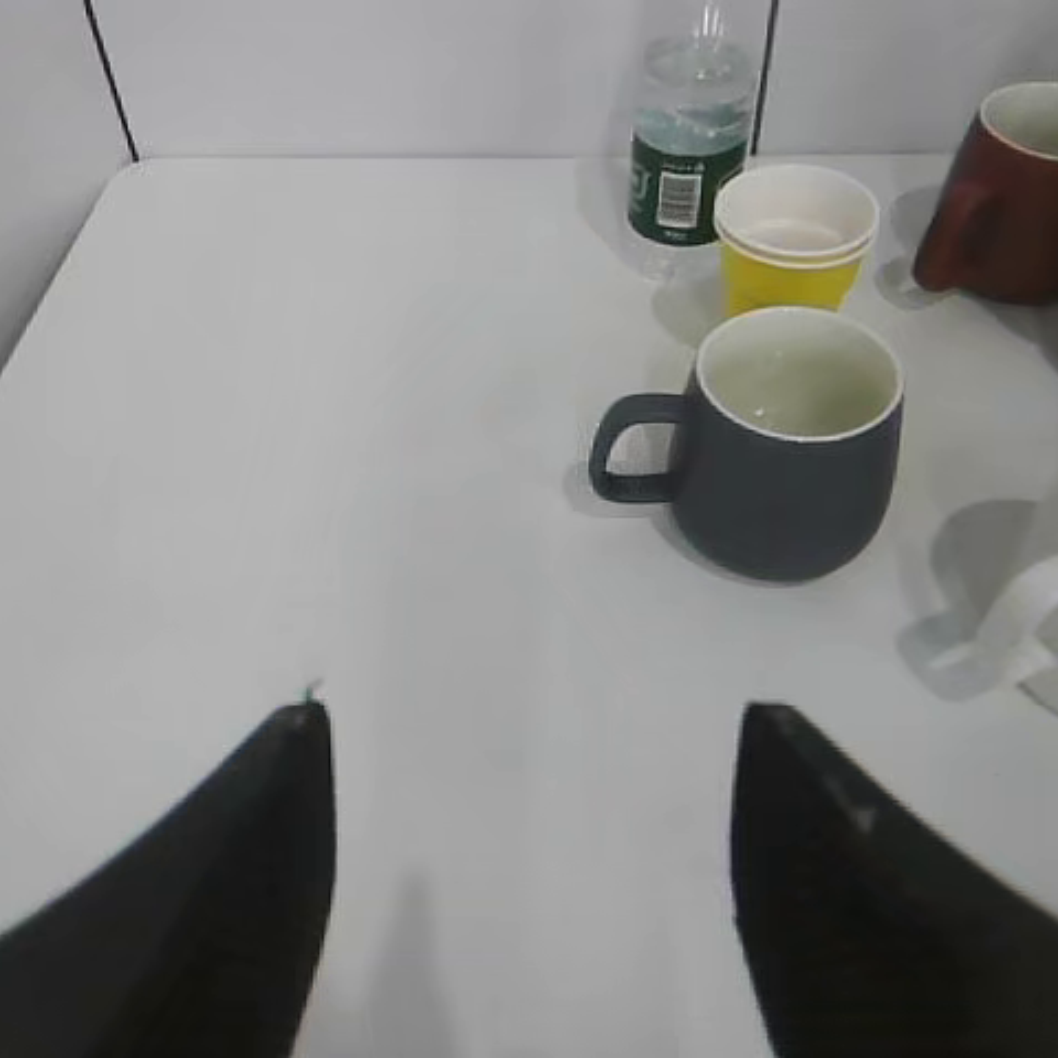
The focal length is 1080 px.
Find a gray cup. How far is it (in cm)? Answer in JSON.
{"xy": [790, 441], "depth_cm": 38.0}
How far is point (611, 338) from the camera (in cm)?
55.4
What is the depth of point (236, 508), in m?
0.476
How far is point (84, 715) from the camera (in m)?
0.405
